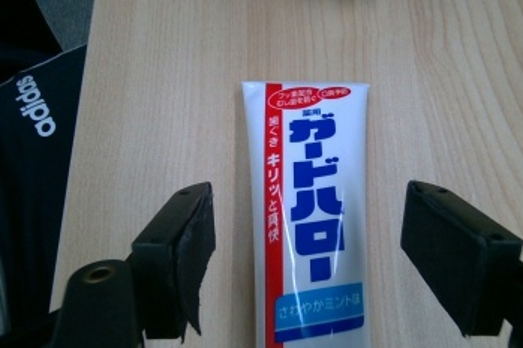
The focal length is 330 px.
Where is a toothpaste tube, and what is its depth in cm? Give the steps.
Position in the image: (304, 116)
Opposite edges: (253, 221), (364, 220)
Size in the image = sqrt((364 - 253)^2 + (221 - 220)^2) = 111 px
True size ≈ 4.4 cm
Depth = focal length * true size / size in the image = 330 * 4.4 / 111 = 13.1 cm
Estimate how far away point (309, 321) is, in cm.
11.5
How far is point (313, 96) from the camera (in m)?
0.145
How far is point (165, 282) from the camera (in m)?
0.067
